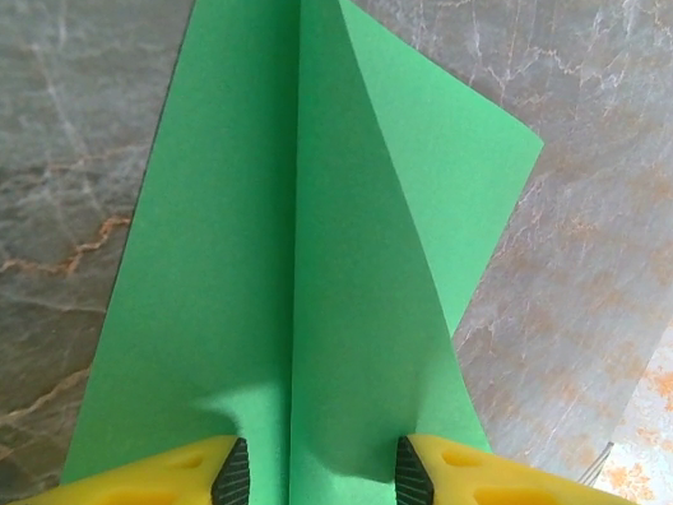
What's the camera depth reading for pixel x=277, y=459?
(1) 40.0 centimetres
(2) 10.0 centimetres
(3) 20.0 centimetres

(2) 10.0 centimetres

Need to know how much deeper pixel x=571, y=21 is than pixel x=474, y=26.
(1) 1.0 centimetres
(2) 2.8 centimetres
(3) 1.7 centimetres
(4) 0.6 centimetres

(2) 2.8 centimetres

How far away from the viewer does pixel x=380, y=52 sit?
(1) 17.1 centimetres
(2) 8.1 centimetres

(2) 8.1 centimetres

I'm trying to figure out if pixel x=482, y=278 or pixel x=377, y=309 is closer to the camera. Which?
(1) pixel x=377, y=309
(2) pixel x=482, y=278

(1) pixel x=377, y=309

what depth is pixel x=542, y=228 at
(1) 8.9 centimetres
(2) 4.8 centimetres
(3) 16.4 centimetres

(3) 16.4 centimetres

how far apart pixel x=542, y=228 and pixel x=474, y=26
(1) 4.3 centimetres
(2) 1.1 centimetres
(3) 2.2 centimetres
(4) 8.6 centimetres

(4) 8.6 centimetres

